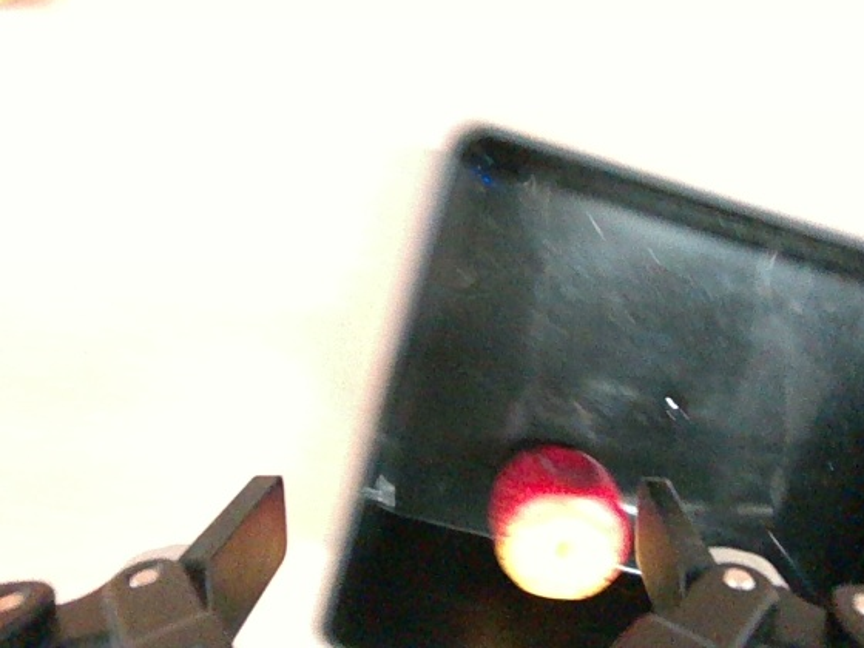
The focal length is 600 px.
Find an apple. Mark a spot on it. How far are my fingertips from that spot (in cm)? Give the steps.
Where the fingertips would meet: at (461, 510), depth ≈ 16.4 cm
Apple: at (559, 520), depth ≈ 29.0 cm
Ahead = object depth − fingertip depth = 29.0 − 16.4 = 12.6 cm
Right of the fingertips ≈ 4.0 cm
Down from the fingertips ≈ 5.3 cm
Straight-line distance = √(ahead² + right² + down²) = √(12.6² + 4.0² + 5.3²) = 14.2 cm
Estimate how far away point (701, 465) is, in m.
0.352
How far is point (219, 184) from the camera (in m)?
0.321
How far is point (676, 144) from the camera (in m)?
0.317
